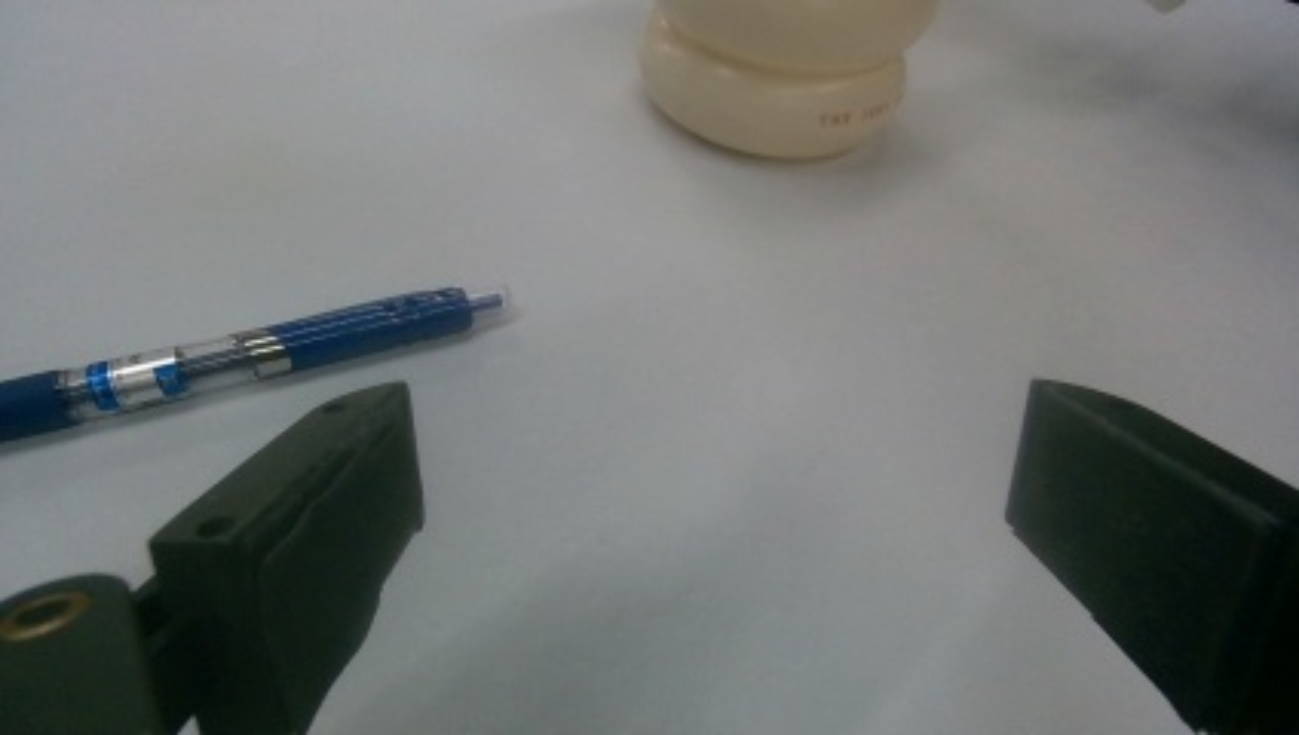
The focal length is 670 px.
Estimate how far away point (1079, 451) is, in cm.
8.0
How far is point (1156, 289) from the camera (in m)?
0.218
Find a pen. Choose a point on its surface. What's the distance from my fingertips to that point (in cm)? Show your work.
Where the fingertips would meet: at (707, 411), depth ≈ 11.4 cm
Pen: at (50, 399), depth ≈ 13.8 cm
Ahead = object depth - fingertip depth = 13.8 - 11.4 = 2.4 cm
Right of the fingertips ≈ -13.5 cm
Down from the fingertips ≈ -0.1 cm
Total distance = √(ahead² + right² + down²) = √(2.4² + (-13.5)² + (-0.1)²) = 13.7 cm
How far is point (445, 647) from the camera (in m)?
0.123
